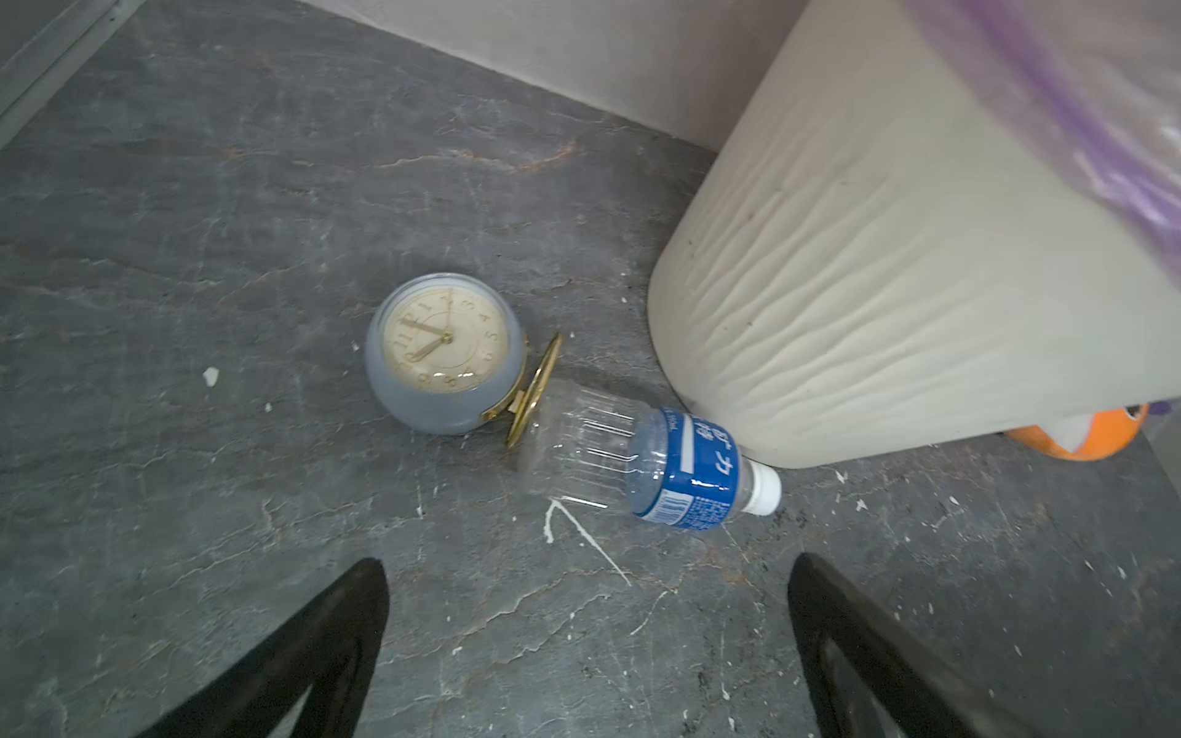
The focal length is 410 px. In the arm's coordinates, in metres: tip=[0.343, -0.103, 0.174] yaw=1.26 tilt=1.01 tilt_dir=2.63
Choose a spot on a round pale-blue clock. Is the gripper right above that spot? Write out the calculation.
Round pale-blue clock: at (441, 351)
Spot straight below the gripper: (497, 597)
Gap right in the picture ≈ -0.048 m
Gap up in the picture ≈ 0.111 m
Picture right, in the arm's axes = (cos(yaw), sin(yaw)) = (cos(1.26), sin(1.26)) = (0.306, 0.952)
Picture up, in the arm's axes = (-sin(yaw), cos(yaw)) = (-0.952, 0.306)
Move = gap right × picture right + gap up × picture up = -0.048 × (0.306, 0.952) + 0.111 × (-0.952, 0.306) = (-0.120, -0.012) m
Target = tip + move = (0.343, -0.103) + (-0.120, -0.012) = (0.223, -0.115) m
Distance to move = √((-0.120)² + (-0.012)²) = 0.121 m
Lined up (within 0.02 m)? 0.121 ≥ 0.02, so no
